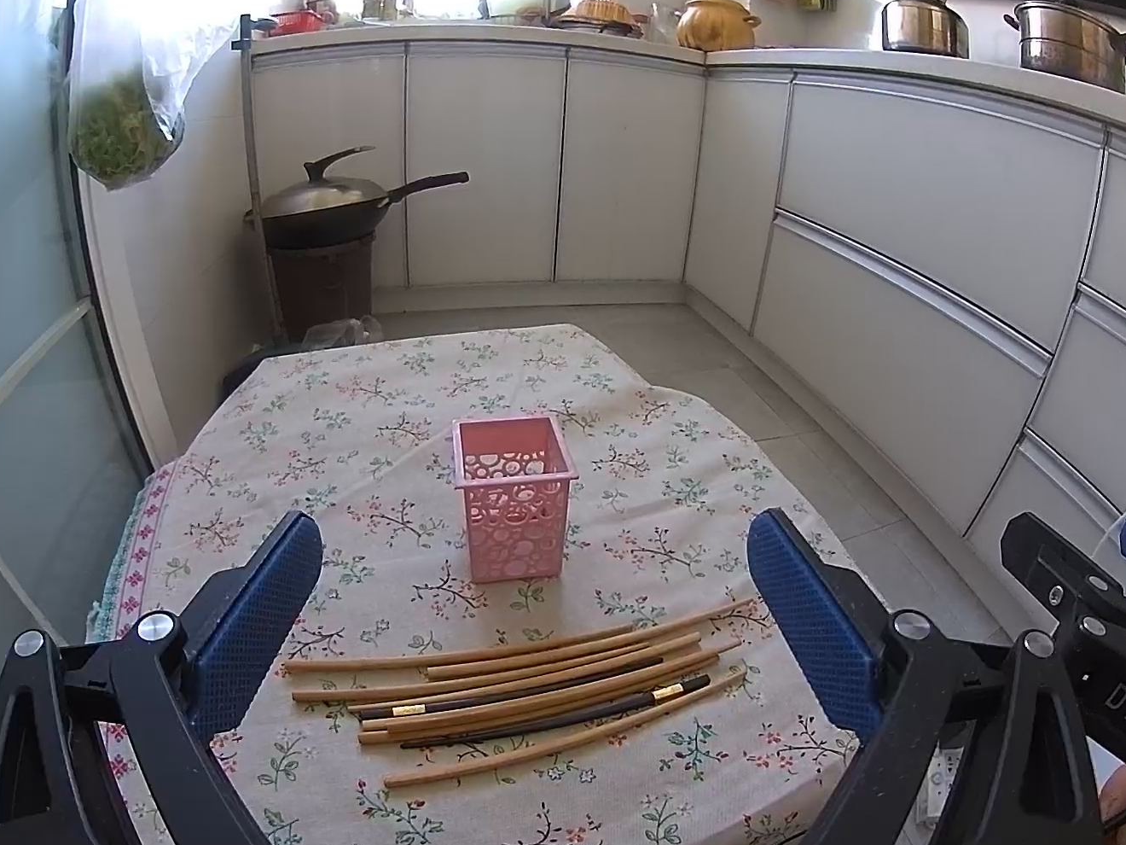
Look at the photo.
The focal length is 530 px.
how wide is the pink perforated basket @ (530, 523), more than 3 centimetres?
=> Yes
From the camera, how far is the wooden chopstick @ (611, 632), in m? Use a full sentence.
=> Looking through the camera, the wooden chopstick @ (611, 632) is about 0.328 metres away.
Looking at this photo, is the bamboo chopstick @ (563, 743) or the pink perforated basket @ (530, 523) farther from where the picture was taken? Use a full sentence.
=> Depth comparison of the bamboo chopstick @ (563, 743) and the pink perforated basket @ (530, 523): the farther is the pink perforated basket.
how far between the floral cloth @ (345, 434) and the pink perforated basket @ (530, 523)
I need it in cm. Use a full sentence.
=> The pink perforated basket @ (530, 523) lies at a distance from the floral cloth @ (345, 434) of about 25.1 centimetres.
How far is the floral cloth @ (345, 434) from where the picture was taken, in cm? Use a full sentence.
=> The floral cloth @ (345, 434) sits 50.5 centimetres from the camera.
